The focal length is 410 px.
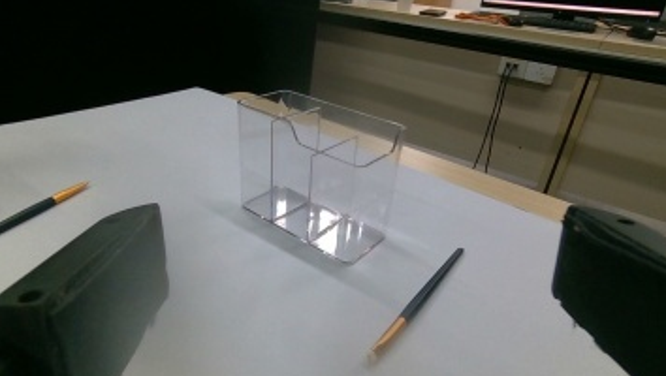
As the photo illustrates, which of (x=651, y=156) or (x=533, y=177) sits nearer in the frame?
(x=651, y=156)

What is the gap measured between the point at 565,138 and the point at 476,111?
0.302 m

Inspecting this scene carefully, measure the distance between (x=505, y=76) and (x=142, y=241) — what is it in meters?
1.525

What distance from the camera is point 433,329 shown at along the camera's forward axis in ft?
0.878

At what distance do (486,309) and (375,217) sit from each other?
103 mm

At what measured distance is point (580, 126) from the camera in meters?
1.361

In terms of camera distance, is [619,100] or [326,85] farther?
[326,85]

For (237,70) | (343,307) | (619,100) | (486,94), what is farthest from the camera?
(486,94)

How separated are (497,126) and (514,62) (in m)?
0.233

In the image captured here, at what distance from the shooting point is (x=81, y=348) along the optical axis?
0.055 meters

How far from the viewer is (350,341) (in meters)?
0.253

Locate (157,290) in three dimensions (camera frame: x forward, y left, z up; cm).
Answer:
(7.6, 3.3, -1.9)

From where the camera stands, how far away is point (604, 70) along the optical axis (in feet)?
3.121

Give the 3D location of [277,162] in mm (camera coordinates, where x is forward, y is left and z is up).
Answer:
(323, 44, 20)

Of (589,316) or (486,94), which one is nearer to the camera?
(589,316)

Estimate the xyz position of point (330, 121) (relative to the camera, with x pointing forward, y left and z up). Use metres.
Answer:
(0.349, 0.003, 0.057)

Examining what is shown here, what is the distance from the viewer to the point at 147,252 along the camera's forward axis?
0.073m

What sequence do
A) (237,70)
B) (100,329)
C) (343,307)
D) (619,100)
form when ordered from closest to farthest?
1. (100,329)
2. (343,307)
3. (237,70)
4. (619,100)

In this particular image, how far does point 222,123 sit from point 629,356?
0.548m

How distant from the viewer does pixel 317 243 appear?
0.328m

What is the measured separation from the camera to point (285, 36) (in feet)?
4.211

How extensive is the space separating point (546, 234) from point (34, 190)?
47.9 cm

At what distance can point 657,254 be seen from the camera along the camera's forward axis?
67 millimetres
